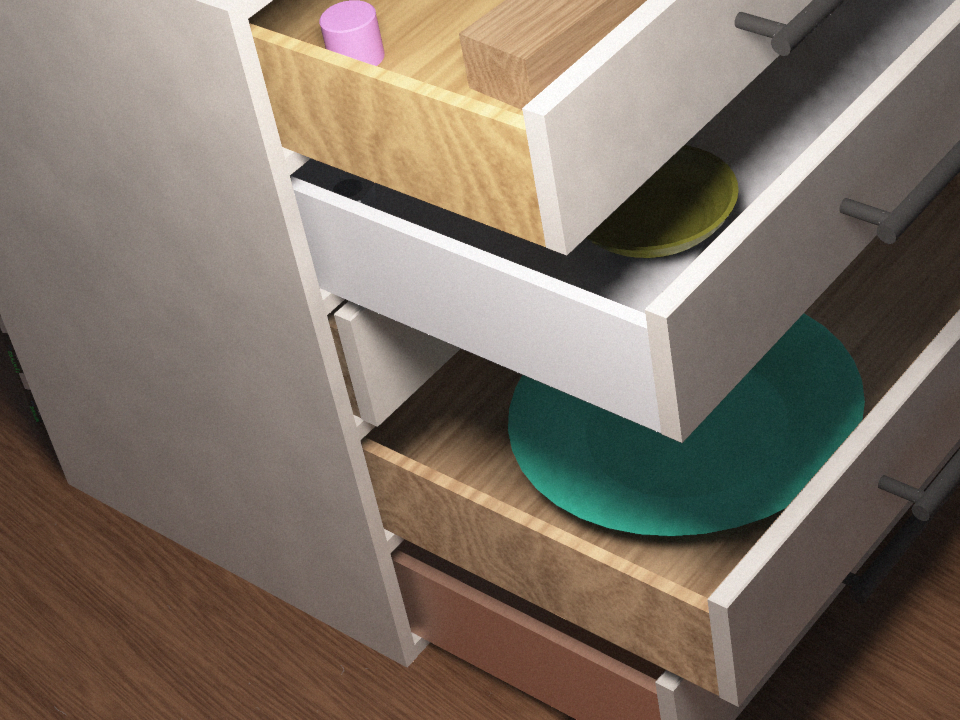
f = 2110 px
Q: Which of the two, the spot at (883, 246) or the bowl @ (671, 207), is further from the camera?
A: the spot at (883, 246)
Q: Depth estimate for the cylinder @ (353, 31), please. Roughly is fine.
A: ~1.1 m
Q: Distance from camera to the spot at (803, 372): does it exceed 0.7 m?
A: yes
Q: For this image, determine the depth of the spot at (458, 362). Roughly is fine.
A: ~1.3 m
Q: Which one is deeper in the image, the spot at (760, 463) or the spot at (263, 65)?
A: the spot at (760, 463)
Q: How far away from the viewer does the spot at (46, 129) sit? Roughly is fine.
A: ~1.2 m
Q: What's the length of the vector from the cylinder @ (353, 31) to the bowl @ (671, 207)? Roughly is fine.
A: ~0.2 m
Q: The spot at (458, 362) from the spot at (883, 246), distance? Roughly is fine.
A: ~0.3 m
